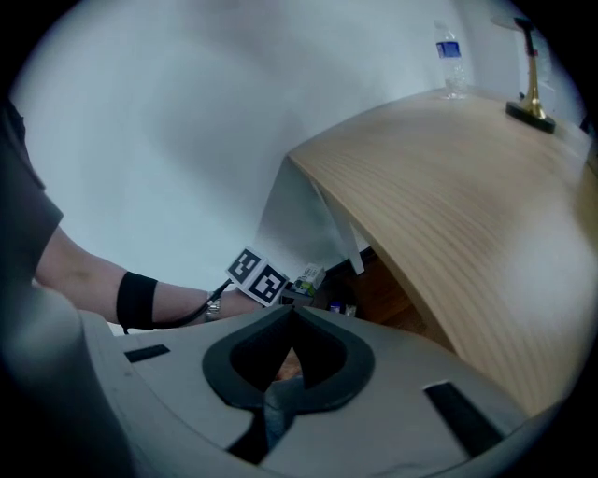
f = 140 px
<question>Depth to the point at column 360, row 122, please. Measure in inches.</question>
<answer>I'd say 10.3 inches.</answer>
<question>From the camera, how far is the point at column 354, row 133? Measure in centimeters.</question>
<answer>Around 23.7 centimeters.</answer>
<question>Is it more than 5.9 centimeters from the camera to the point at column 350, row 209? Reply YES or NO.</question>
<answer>YES</answer>
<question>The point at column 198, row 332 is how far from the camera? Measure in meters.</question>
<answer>Its depth is about 0.059 meters.</answer>
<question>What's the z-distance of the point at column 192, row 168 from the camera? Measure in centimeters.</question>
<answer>30.7 centimeters or so.</answer>
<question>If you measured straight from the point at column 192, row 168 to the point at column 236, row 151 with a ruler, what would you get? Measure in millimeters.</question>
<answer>I'd say 133 millimeters.</answer>
